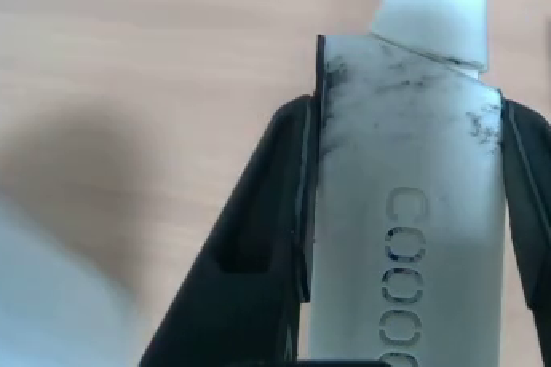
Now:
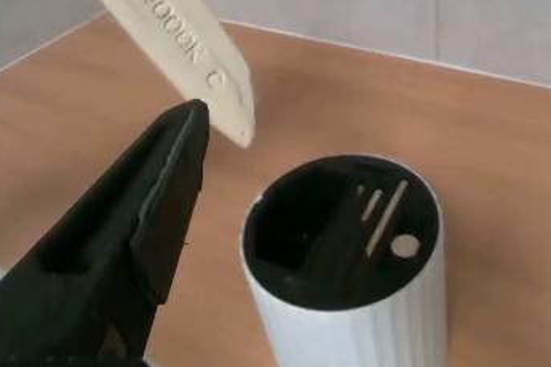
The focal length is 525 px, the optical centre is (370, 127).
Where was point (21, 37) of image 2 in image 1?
out of view
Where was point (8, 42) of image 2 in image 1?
out of view
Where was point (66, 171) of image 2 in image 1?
out of view
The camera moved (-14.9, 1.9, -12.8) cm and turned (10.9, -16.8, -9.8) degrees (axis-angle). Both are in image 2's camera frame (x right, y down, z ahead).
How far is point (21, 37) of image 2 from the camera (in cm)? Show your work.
In image 1: out of view, so can't triangulate
Estimated depth ≈ 98.4 cm
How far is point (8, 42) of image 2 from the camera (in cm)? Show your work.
In image 1: out of view, so can't triangulate
Estimated depth ≈ 96.8 cm
